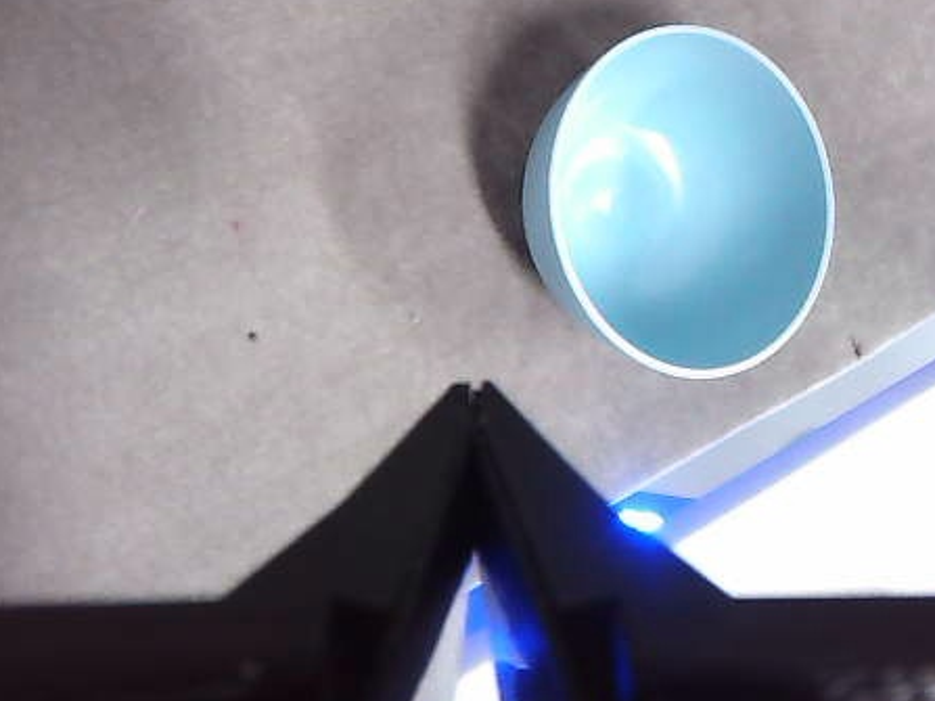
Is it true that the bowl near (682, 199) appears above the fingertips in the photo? Yes
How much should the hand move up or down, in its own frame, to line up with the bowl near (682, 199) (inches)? Down 2.1 inches
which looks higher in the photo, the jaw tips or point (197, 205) Point (197, 205)
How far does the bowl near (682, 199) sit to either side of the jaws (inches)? Right 3.3 inches
